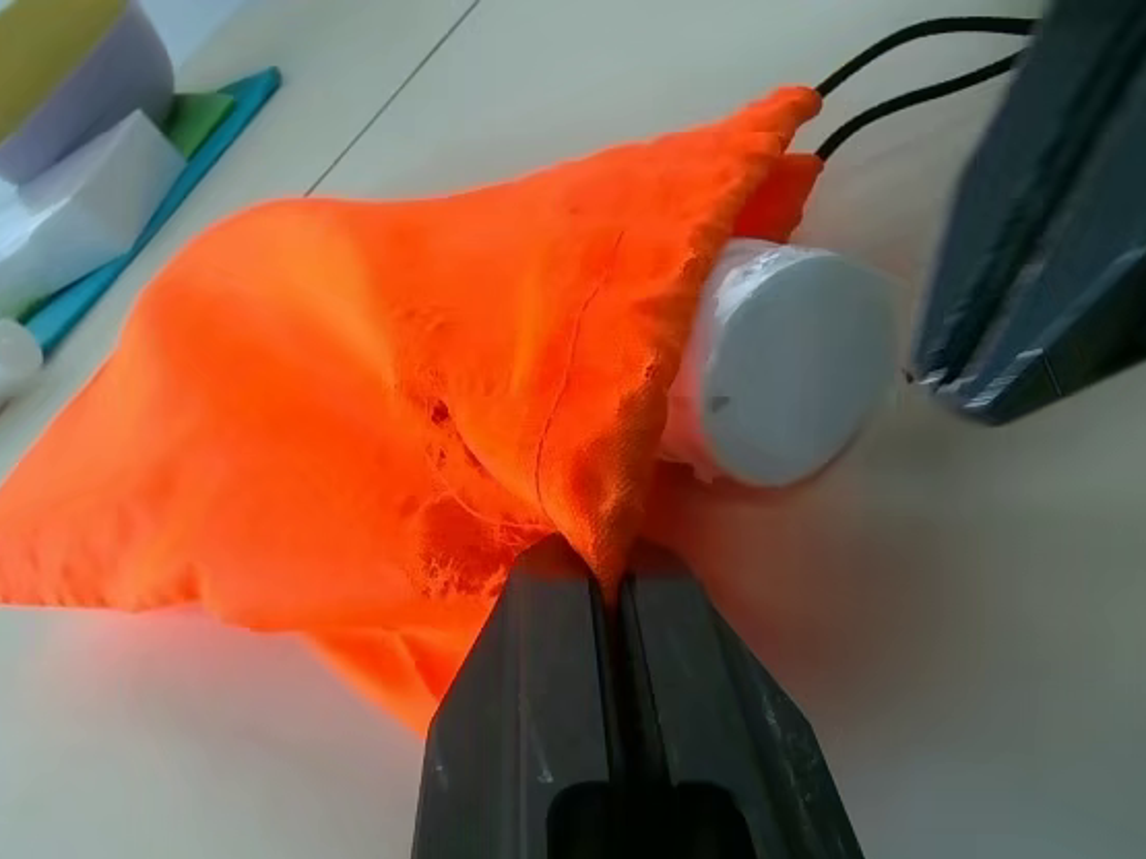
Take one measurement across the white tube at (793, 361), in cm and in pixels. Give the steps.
Actual span ≈ 3.2 cm
Edge pixels: (777, 486), (809, 249)
Span in pixels = √((809 − 777)² + (486 − 249)²) = 239 px
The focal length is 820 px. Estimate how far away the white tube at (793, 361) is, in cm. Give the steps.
Depth = focal length × actual span ÷ span in pixels = 820 × 3.2 ÷ 239 = 11.0 cm
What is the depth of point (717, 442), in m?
0.109
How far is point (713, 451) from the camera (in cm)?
11.0
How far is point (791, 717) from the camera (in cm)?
6.8
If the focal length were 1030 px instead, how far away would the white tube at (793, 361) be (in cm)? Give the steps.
Depth = focal length × actual span ÷ span in pixels = 1030 × 3.2 ÷ 239 = 13.8 cm
